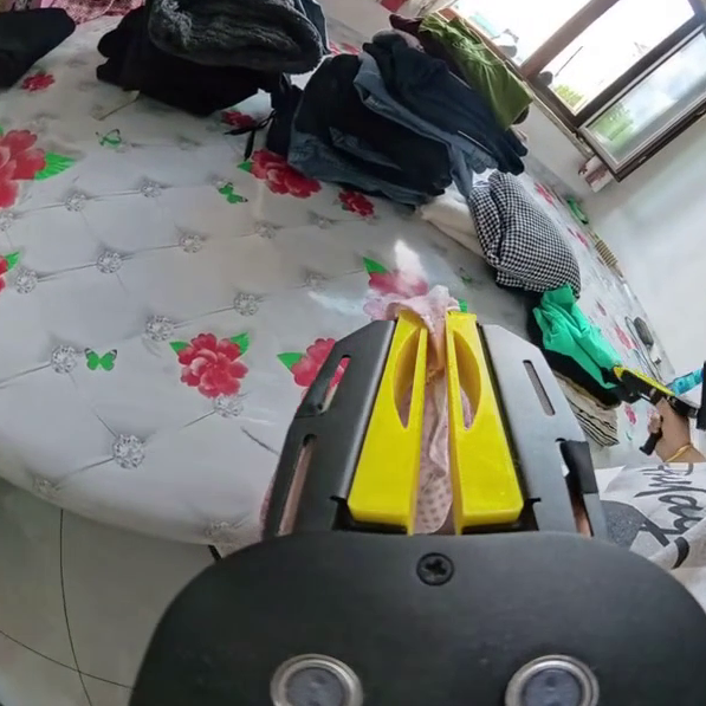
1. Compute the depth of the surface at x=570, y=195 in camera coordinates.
195.8 centimeters
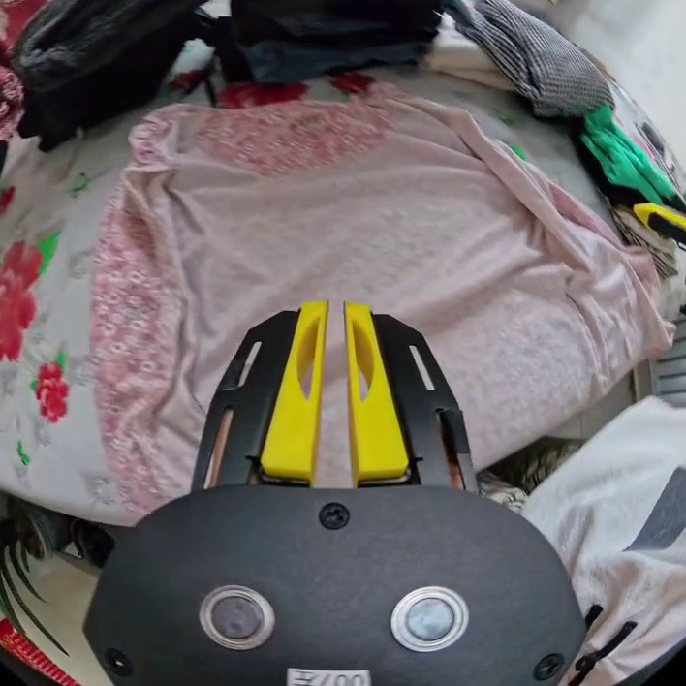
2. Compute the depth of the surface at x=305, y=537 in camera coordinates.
4.8 centimeters
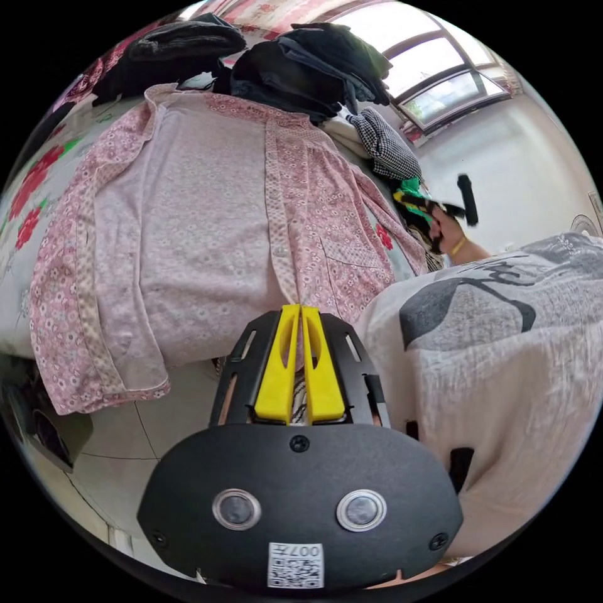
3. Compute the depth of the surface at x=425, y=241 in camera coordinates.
57.6 centimeters
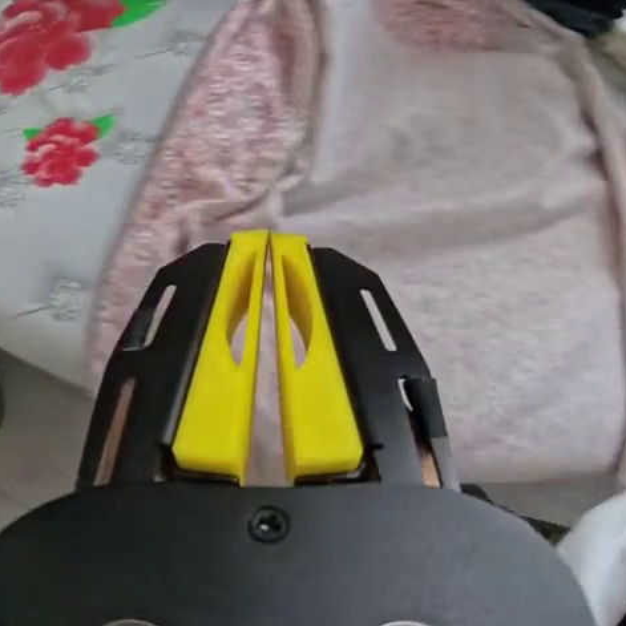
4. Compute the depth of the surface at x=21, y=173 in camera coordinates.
25.7 centimeters
